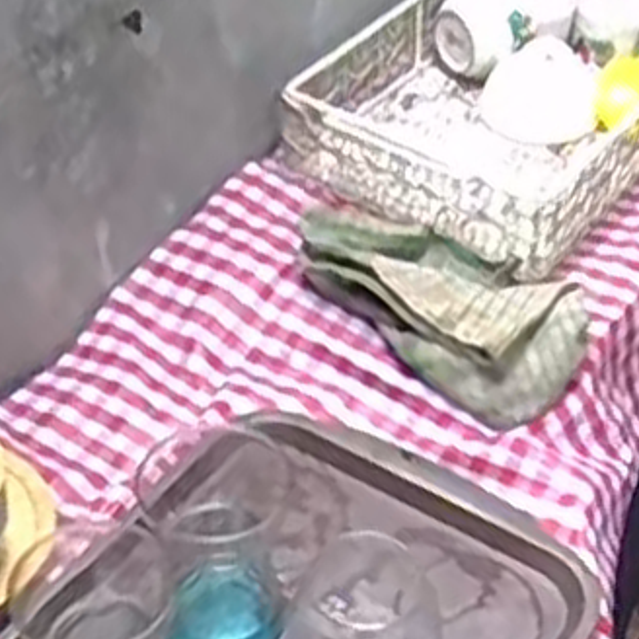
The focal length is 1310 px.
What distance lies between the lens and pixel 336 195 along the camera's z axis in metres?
1.130

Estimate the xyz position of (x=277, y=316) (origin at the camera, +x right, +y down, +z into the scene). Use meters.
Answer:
(-0.032, -0.002, 1.043)

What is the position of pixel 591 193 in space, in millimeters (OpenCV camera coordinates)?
(224, -103, 1082)

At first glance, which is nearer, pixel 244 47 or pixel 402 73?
pixel 244 47

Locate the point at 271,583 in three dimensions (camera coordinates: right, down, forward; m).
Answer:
(-0.031, 0.171, 0.842)

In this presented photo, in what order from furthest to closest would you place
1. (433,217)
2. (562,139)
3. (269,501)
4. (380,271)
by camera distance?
1. (562,139)
2. (433,217)
3. (380,271)
4. (269,501)

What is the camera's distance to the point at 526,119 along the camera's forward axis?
1.194 m

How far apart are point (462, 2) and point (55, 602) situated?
741mm

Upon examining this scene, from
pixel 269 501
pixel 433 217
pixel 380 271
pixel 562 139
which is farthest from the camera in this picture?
pixel 562 139

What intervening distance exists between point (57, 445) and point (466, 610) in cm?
32.4

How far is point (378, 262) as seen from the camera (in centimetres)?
98.7

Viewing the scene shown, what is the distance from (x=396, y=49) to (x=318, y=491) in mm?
498

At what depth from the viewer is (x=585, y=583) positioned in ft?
2.828

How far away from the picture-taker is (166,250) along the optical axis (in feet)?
3.568

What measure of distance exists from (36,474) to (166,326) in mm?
198

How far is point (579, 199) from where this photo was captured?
3.499 ft

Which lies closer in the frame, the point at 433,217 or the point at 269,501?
the point at 269,501

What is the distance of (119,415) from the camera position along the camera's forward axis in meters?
0.987

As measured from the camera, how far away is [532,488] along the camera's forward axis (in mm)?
907

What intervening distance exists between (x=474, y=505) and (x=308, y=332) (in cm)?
20.6

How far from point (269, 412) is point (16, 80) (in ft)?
0.931

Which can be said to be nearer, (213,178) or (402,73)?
(213,178)

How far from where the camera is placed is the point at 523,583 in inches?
34.08
